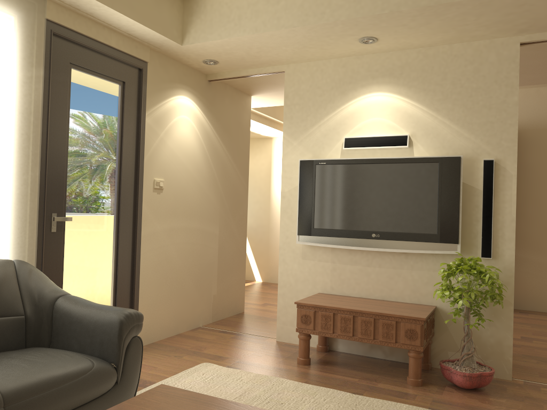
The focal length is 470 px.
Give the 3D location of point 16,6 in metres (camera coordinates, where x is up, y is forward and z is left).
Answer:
(1.26, 3.00, 1.63)

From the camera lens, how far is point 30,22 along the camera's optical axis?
3089mm

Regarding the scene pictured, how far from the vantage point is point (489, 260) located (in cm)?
364

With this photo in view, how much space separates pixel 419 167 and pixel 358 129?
0.65 metres

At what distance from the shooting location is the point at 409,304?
3823 mm

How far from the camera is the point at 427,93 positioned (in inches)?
153

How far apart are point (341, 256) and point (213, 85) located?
227 cm

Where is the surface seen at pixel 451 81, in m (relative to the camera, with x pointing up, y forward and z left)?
(0.99, 3.80, -1.43)

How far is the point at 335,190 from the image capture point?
409 centimetres

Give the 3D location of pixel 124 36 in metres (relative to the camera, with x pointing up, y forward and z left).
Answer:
(1.37, 3.83, 1.20)

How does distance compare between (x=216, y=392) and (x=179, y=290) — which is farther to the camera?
(x=179, y=290)

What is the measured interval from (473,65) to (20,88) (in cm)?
329

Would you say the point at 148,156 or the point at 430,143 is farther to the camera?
the point at 148,156

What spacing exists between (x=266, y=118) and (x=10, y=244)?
459 cm

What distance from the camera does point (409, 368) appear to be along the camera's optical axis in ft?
11.1

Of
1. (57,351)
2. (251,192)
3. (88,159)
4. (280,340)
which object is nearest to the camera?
(57,351)

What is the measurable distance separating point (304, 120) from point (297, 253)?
1.22 m

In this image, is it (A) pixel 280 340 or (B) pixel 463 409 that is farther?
(A) pixel 280 340

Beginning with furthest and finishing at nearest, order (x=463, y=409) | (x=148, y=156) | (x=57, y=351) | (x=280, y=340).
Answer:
(x=280, y=340) > (x=148, y=156) > (x=463, y=409) > (x=57, y=351)

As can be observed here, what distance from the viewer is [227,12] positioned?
12.6 ft

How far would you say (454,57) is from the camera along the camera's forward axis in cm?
379

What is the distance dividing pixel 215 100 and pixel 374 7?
2.20 meters

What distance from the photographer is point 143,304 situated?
4128mm
